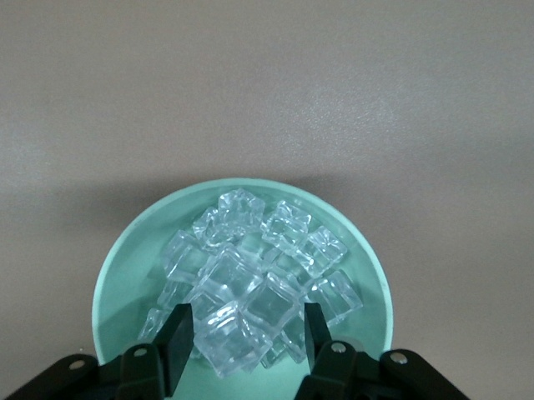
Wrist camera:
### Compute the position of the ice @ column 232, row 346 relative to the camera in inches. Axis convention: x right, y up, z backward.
(-0.7, -2.9, -6.5)

